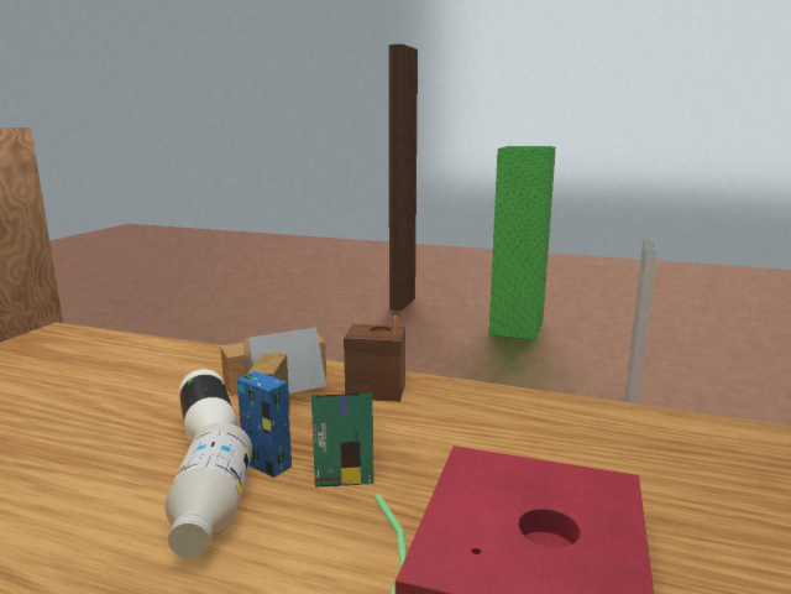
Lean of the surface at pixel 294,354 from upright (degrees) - 26°
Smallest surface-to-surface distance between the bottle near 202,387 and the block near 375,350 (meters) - 0.136 m
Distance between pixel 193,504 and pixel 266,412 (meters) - 0.114 m
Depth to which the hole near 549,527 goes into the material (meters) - 0.020 m
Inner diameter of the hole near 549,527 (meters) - 0.043 m
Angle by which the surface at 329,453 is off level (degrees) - 90°
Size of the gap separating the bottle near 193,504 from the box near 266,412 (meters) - 0.006 m
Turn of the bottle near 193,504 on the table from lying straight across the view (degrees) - 85°
